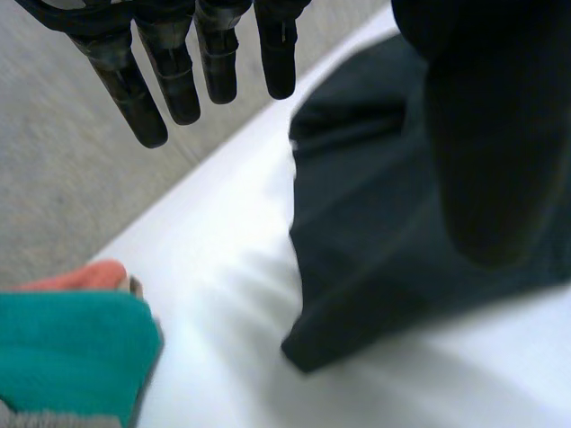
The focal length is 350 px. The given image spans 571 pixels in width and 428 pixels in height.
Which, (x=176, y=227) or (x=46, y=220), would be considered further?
(x=46, y=220)

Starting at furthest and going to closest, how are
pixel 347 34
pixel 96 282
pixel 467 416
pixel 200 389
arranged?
pixel 347 34 > pixel 96 282 > pixel 200 389 > pixel 467 416

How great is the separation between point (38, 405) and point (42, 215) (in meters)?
0.429

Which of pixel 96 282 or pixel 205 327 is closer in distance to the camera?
pixel 205 327

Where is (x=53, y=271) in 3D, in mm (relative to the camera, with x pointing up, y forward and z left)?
(-91, 555, 367)

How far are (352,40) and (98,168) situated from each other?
580mm

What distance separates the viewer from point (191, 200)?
519 mm

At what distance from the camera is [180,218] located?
48.6 centimetres

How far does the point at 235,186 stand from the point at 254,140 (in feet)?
0.465

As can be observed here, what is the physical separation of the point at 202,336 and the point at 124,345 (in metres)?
0.054

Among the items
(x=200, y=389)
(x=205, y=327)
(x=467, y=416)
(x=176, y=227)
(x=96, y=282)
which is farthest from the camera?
(x=176, y=227)

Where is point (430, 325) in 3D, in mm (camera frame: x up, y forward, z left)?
(-58, 180, -74)

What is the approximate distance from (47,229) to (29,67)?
0.775ft

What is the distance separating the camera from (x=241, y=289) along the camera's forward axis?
0.924ft

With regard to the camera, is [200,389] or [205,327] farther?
[205,327]

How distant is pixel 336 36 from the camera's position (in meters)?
0.798

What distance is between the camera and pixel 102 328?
24.3 cm

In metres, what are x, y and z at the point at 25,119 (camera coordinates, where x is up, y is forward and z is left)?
(0.137, 0.508, 0.376)

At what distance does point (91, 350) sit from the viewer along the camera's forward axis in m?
0.230

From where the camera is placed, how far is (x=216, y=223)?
401mm

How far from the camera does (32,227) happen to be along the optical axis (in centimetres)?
53.2

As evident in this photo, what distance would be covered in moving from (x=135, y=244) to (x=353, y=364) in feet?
1.353

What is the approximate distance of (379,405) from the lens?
0.163 metres
